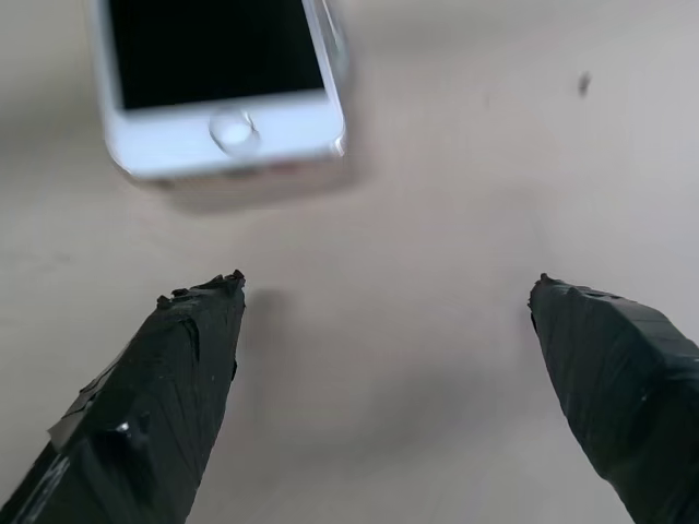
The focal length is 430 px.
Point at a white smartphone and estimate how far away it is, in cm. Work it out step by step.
Position in the image: (273, 109)
Edge pixels: (99, 93), (332, 64)
Span in pixels = √((332 − 99)² + (93 − 64)²) = 235 px
True span ≈ 6.0 cm
Depth = focal length × true span / span in pixels = 430 × 6.0 / 235 = 11.0 cm
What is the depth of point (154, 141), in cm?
10.4
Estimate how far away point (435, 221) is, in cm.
12.1
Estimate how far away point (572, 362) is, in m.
0.08
